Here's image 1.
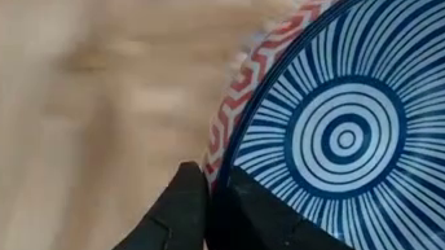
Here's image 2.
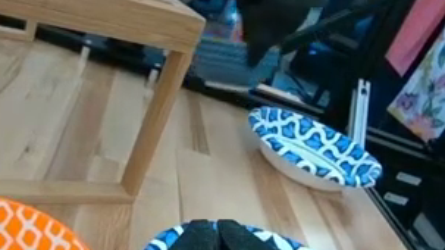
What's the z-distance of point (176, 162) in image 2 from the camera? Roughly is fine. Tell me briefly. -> About 52 cm.
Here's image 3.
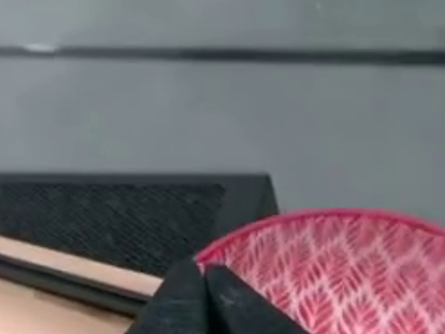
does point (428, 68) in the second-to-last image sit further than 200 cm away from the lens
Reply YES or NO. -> YES
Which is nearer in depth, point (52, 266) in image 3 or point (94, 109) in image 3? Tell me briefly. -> Going with point (52, 266) in image 3.
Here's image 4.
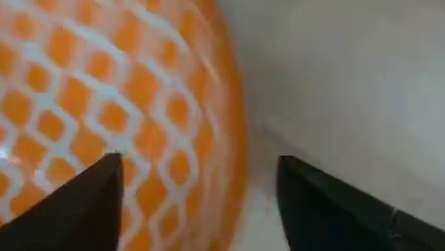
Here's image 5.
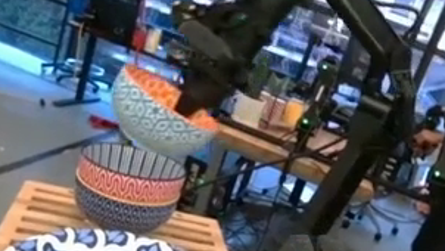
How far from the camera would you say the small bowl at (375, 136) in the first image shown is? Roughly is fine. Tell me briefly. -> Close to 15 cm.
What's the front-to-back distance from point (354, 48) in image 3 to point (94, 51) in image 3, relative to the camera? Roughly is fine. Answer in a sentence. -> Point (94, 51) in image 3 sits 38 cm further back.
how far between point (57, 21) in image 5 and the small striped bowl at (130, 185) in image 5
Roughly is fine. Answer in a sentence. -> They're about 546 cm apart.
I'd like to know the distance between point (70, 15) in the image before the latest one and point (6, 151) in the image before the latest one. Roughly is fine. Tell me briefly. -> 5 cm
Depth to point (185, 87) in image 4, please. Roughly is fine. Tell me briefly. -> 13 cm or so.
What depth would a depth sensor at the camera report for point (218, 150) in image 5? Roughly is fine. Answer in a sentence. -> Its depth is about 222 cm.
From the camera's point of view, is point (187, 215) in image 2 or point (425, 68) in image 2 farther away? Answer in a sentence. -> Point (425, 68) in image 2 lies farther out.
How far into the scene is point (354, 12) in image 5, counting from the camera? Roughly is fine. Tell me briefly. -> Close to 63 cm.
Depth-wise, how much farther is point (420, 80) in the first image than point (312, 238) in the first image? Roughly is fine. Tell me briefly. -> Around 7 cm deeper.
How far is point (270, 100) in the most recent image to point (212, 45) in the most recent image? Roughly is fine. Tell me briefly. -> Just about 184 cm.
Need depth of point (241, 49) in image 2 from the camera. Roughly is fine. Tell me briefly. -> Looks like 58 cm.
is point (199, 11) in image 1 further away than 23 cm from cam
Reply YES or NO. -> YES
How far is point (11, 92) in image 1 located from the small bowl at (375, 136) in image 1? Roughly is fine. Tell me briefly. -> Around 30 cm, point to point.
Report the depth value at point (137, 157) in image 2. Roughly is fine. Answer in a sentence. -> I'd estimate 40 cm.
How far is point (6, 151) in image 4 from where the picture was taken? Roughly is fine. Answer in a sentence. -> It's roughly 14 cm from the lens.
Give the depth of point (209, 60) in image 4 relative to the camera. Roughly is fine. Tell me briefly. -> 13 cm, roughly.
